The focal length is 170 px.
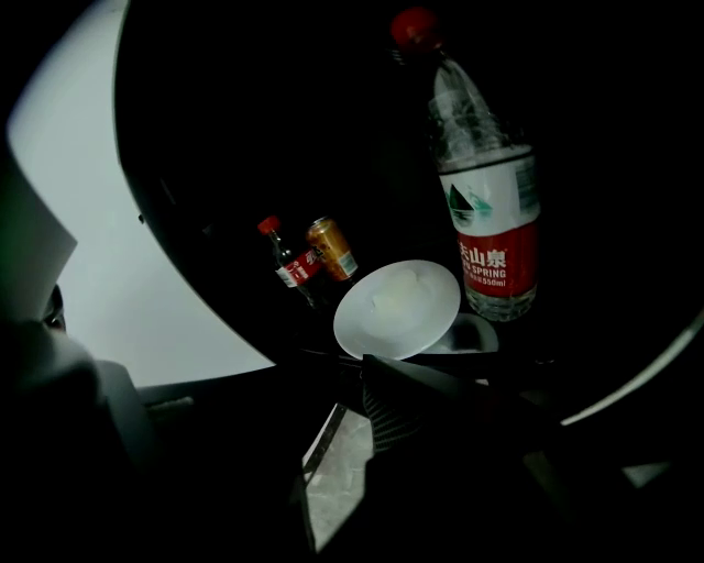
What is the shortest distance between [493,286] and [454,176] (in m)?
0.08

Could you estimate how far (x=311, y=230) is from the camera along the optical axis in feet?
0.85

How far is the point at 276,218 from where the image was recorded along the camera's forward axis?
0.20 meters

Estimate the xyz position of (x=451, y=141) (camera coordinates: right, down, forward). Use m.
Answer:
(0.053, -0.074, 0.066)

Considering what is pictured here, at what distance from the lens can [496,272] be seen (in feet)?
0.29

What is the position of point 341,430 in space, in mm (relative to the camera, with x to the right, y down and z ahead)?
(-55, 741, 638)

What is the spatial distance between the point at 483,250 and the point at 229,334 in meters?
0.28

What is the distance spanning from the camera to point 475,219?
0.08 meters

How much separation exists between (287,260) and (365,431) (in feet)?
2.70

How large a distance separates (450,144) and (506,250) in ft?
0.22

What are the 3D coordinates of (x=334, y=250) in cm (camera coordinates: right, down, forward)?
(-3.0, -4.7, 27.4)

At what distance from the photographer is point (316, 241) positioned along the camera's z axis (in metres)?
0.26

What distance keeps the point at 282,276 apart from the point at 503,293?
0.23 m

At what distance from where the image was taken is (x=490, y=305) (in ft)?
0.35

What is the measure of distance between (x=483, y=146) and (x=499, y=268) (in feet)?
0.23

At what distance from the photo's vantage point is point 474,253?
0.10 metres

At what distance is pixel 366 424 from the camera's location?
0.61 metres

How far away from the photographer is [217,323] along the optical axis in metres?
0.18
